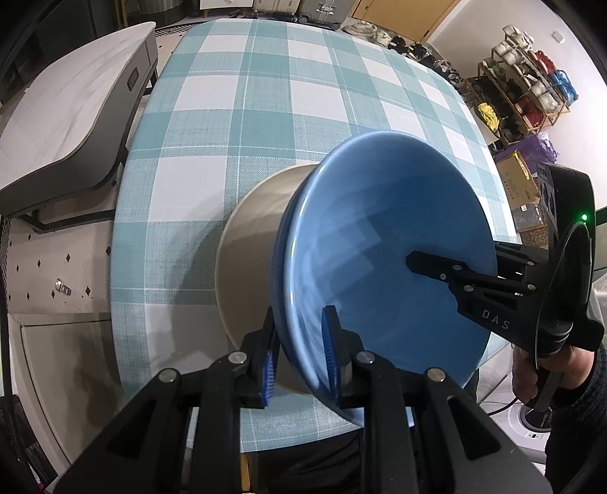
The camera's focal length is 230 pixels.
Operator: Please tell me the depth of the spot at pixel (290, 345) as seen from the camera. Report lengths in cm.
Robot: About 8 cm.
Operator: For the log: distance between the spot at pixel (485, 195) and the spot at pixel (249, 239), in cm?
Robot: About 44 cm.
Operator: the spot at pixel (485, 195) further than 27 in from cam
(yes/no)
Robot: No.
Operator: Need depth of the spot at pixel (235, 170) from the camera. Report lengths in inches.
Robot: About 9 in.
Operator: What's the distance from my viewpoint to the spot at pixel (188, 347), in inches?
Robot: About 7 in.
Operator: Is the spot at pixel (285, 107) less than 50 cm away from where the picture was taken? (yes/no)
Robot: Yes.
